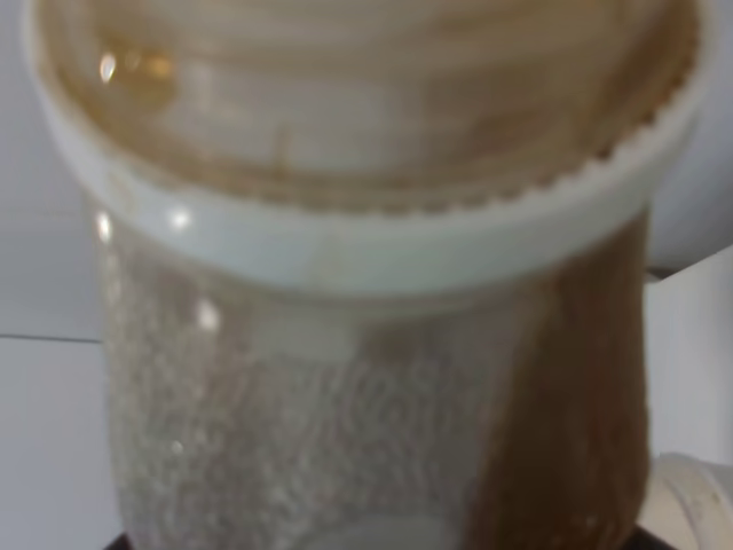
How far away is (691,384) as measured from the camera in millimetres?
370

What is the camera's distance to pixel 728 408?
0.338 m

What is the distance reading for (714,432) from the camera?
0.345 m

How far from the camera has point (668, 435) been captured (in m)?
0.385
